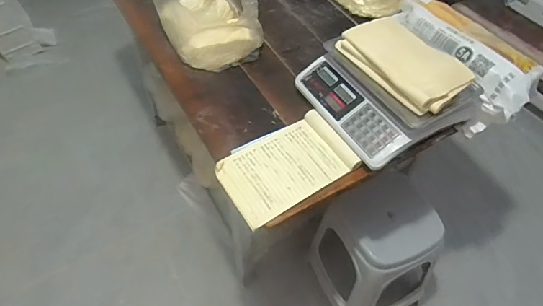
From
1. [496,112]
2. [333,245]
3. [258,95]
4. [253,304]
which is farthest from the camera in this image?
[253,304]

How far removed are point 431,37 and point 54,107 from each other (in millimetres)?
1693

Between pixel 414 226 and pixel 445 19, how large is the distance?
2.034 ft

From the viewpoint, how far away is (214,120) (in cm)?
105.0

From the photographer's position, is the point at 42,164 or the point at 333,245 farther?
the point at 42,164

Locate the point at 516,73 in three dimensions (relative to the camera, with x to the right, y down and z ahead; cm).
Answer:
(63.1, -20.2, 101.2)

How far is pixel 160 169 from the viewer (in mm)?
1836

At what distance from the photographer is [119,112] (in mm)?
1979

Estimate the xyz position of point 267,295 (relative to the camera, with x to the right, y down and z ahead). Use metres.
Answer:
(-0.009, 0.487, 1.504)

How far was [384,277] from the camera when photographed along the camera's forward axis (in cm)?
120.6

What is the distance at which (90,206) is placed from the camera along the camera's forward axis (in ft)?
5.815

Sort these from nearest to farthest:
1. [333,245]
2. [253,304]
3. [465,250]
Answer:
[333,245]
[253,304]
[465,250]

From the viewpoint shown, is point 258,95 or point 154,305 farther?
point 154,305

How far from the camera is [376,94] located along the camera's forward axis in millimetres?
957

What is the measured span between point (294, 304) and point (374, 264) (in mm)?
427

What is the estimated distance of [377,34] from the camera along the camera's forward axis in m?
1.007

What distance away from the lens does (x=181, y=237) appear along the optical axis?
164.6 cm

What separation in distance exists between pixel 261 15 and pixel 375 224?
73.9cm

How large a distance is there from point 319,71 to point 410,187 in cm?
53.0

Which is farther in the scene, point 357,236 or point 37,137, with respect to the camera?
point 37,137

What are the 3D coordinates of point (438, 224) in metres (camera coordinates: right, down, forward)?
(0.504, 0.214, 1.247)

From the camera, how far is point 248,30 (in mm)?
1146

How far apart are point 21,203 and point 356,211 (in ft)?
4.502
